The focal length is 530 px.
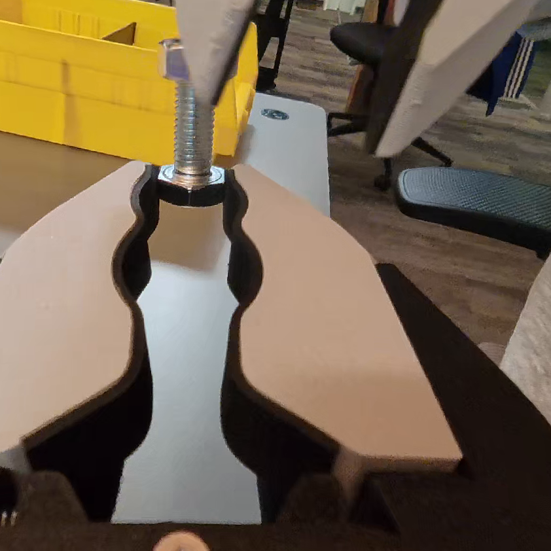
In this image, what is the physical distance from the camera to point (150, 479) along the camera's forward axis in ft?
0.74

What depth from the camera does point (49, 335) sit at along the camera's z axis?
0.08 metres

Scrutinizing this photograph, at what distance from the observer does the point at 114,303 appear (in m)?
0.08

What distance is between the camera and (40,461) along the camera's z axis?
0.209ft

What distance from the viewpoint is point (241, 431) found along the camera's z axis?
0.08 metres

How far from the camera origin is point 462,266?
194.9cm

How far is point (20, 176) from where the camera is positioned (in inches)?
15.21

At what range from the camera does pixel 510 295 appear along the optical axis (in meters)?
1.86

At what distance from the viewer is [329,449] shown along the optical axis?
70mm
